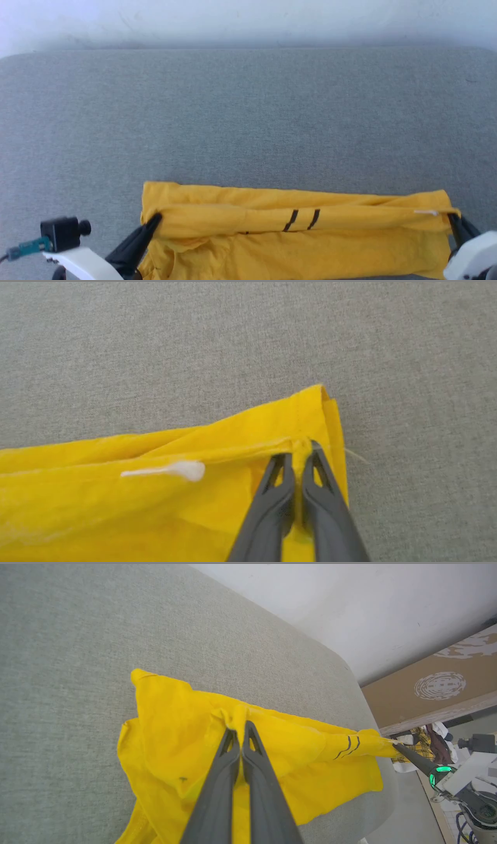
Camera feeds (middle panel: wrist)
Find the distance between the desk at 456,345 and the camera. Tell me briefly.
About 15.7 cm.
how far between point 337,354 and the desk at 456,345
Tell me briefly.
Around 7.2 cm, point to point.
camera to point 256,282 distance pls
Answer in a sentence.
The camera is 21.2 cm from point 256,282.
